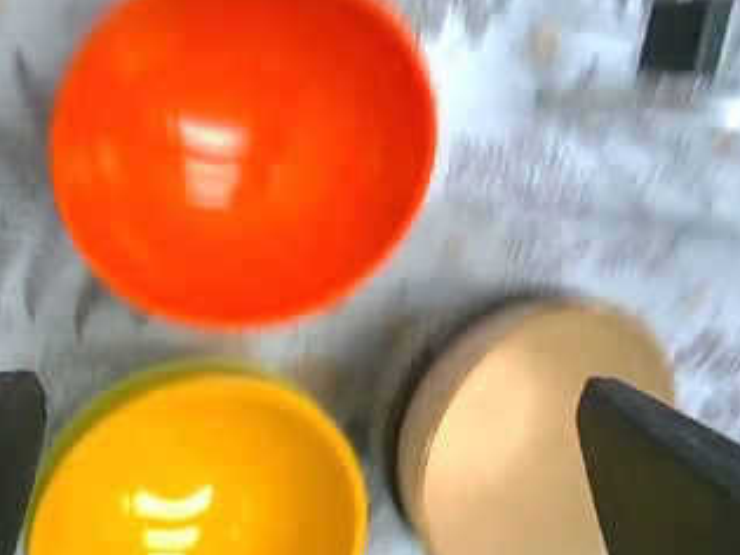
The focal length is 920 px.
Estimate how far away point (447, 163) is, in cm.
37.3
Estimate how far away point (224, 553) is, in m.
0.346
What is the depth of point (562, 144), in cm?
39.0
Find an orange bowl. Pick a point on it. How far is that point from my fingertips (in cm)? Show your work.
Where the fingertips would meet: at (309, 398), depth ~ 14.9 cm
Orange bowl: at (245, 135), depth ~ 29.0 cm
Forward = object depth - fingertip depth = 29.0 - 14.9 = 14.1 cm
Right of the fingertips ~ -2.1 cm
Down from the fingertips ~ -6.5 cm
Total distance = sqrt(forward**2 + right**2 + down**2) = sqrt(14.1**2 + (-2.1)**2 + (-6.5)**2) = 15.7 cm
